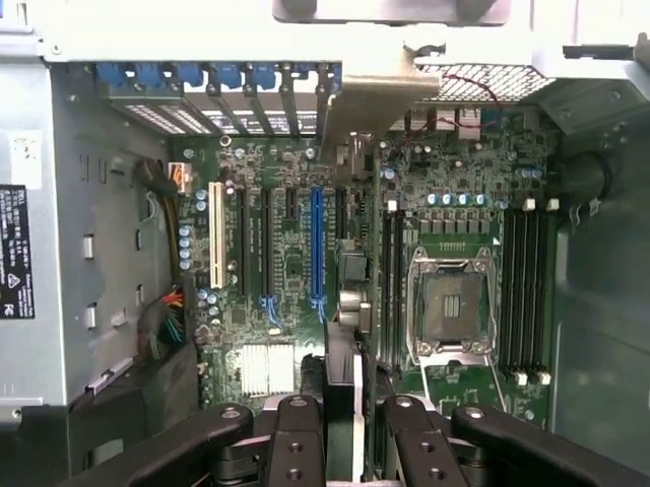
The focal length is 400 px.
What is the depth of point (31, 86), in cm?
18.3
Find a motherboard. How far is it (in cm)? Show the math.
Location: (280, 227)
Edge pixels: (180, 261), (553, 267)
Size in the image = √((553 - 180)² + (267 - 261)²) = 373 px
Physical size ≈ 31.6 cm
Depth = focal length × physical size / size in the image = 400 × 31.6 / 373 = 33.9 cm
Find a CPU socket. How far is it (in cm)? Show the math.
Location: (450, 291)
Edge pixels: (451, 259), (451, 360)
Size in the image = 360 - 259 = 101 px
Physical size ≈ 8.6 cm
Depth = focal length × physical size / size in the image = 400 × 8.6 / 101 = 34.1 cm
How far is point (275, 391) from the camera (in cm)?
33.9
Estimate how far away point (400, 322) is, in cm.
34.2
